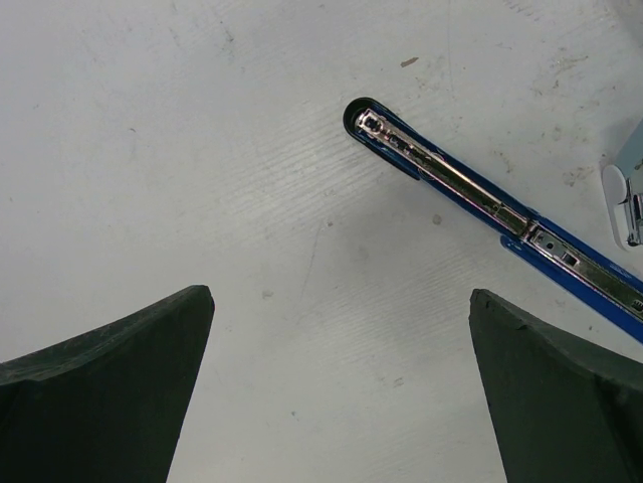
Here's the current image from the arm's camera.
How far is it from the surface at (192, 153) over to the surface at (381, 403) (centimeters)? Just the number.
23.6
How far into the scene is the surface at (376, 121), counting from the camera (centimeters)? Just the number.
27.6
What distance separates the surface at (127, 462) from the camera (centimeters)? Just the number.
9.8
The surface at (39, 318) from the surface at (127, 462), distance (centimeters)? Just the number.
31.9
